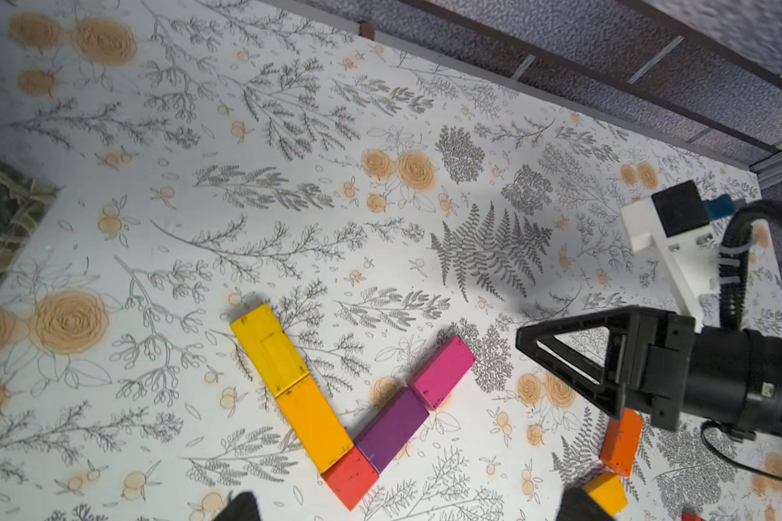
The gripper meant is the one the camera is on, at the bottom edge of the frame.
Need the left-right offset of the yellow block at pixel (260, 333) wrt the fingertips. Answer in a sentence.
The sideways correction needed to align the end effector with the yellow block at pixel (260, 333) is 10.4 cm to the left.
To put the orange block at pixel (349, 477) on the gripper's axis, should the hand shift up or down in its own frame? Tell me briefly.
Move down.
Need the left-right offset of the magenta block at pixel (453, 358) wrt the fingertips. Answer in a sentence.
The sideways correction needed to align the end effector with the magenta block at pixel (453, 358) is 4.2 cm to the right.
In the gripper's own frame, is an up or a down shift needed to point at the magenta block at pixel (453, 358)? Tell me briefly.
Move the gripper down.
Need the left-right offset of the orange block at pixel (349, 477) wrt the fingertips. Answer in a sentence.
The sideways correction needed to align the end effector with the orange block at pixel (349, 477) is 4.0 cm to the left.
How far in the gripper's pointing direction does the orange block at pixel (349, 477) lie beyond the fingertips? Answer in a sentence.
In the gripper's forward direction, the gap from the tips to the orange block at pixel (349, 477) measures 12.6 cm.
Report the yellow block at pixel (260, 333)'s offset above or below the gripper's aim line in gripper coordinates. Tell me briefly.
Move 5.9 cm down.
